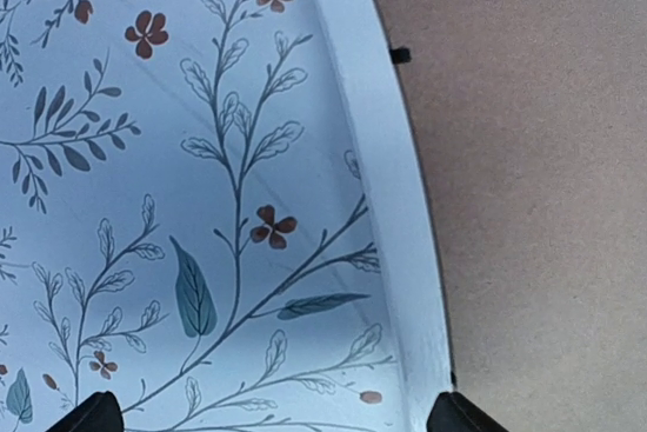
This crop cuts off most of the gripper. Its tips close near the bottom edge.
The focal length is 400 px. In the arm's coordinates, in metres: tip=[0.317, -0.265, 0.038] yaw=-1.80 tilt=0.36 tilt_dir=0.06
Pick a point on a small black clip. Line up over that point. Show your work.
Small black clip: pixel (399, 55)
Where the gripper would land: (287, 358)
Offset right in the image: about 0.035 m
Offset up in the image: about 0.097 m
Image right, in the arm's axes = (cos(yaw), sin(yaw)) = (cos(-1.80), sin(-1.80)) = (-0.227, -0.974)
Image up, in the arm's axes = (-sin(yaw), cos(yaw)) = (0.974, -0.227)
Move = offset right * image right + offset up * image up = 0.035 * (-0.227, -0.974) + 0.097 * (0.974, -0.227) = (0.087, -0.056) m
Goal = tip + move = (0.317, -0.265) + (0.087, -0.056) = (0.404, -0.321) m
Distance to move = sqrt(0.087^2 + (-0.056)^2) = 0.103 m
Lined up before the move (within 0.02 m)? 0.103 >= 0.02, so no
